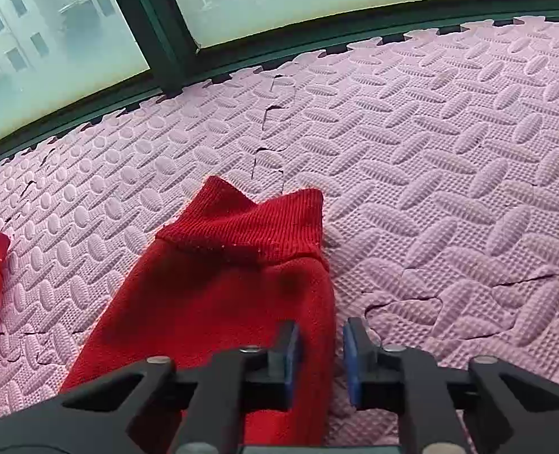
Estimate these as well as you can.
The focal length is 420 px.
(1) camera to the surface at <461, 334> distance pls
Use m. A rough figure will do. Return JSON.
Solution: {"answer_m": 0.15}
(2) Length of the straight line joining the surface at <231, 355> and the surface at <299, 221>, in m? A rough figure will do. Return JSON.
Solution: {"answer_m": 0.11}
(3) State how much farther from the camera the surface at <438, 255> is than the surface at <520, 306>. Use m. A rough figure will do. Return JSON.
Solution: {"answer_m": 0.03}
